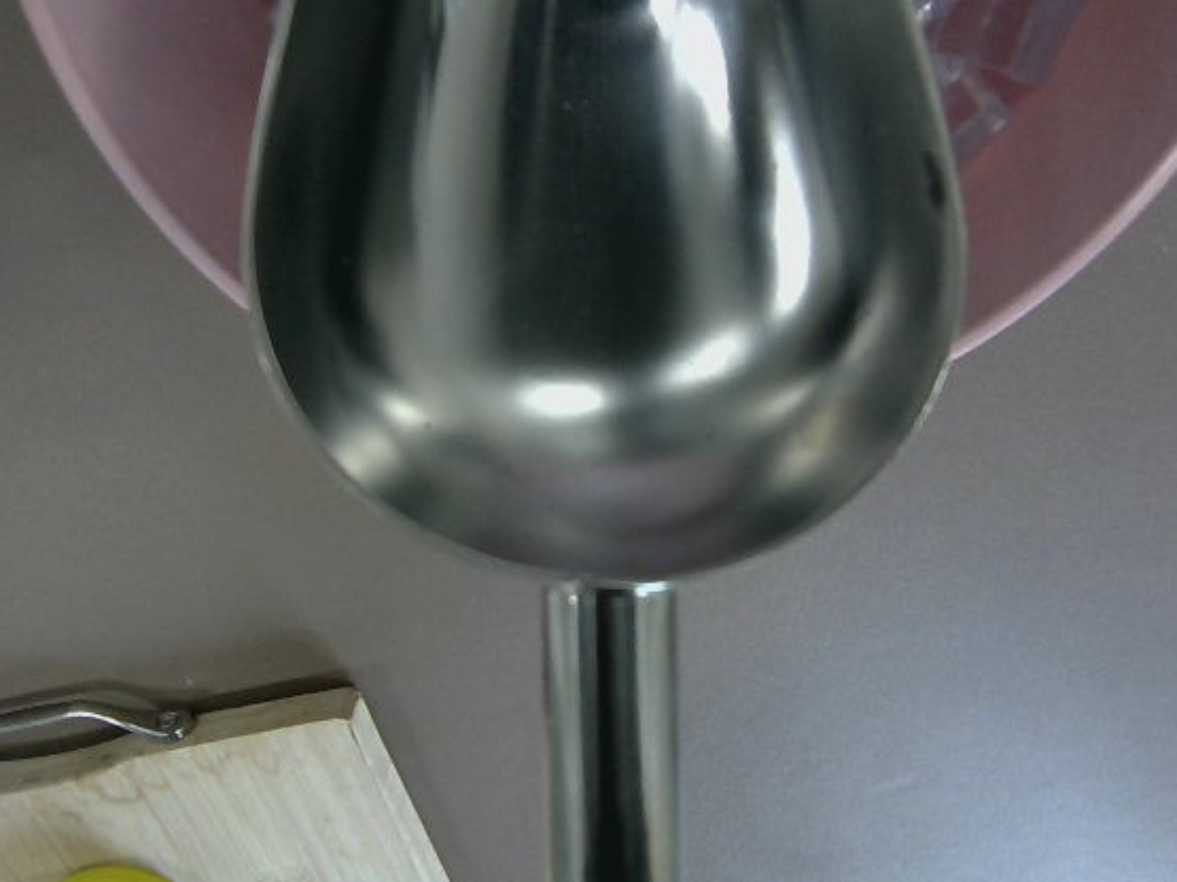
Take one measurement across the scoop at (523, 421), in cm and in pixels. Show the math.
Actual size ≈ 8.2 cm
Opposite edges: (306, 421), (915, 421)
Apparent size = 915 − 306 = 609 px
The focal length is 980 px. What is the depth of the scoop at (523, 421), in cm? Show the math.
Distance from the camera = focal length × actual size / apparent size = 980 × 8.2 / 609 = 13.2 cm
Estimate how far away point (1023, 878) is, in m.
0.37
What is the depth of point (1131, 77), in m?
0.17
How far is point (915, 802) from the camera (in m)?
0.36
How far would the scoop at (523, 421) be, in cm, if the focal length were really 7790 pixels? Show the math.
Distance from the camera = focal length × actual size / apparent size = 7790 × 8.2 / 609 = 104.9 cm
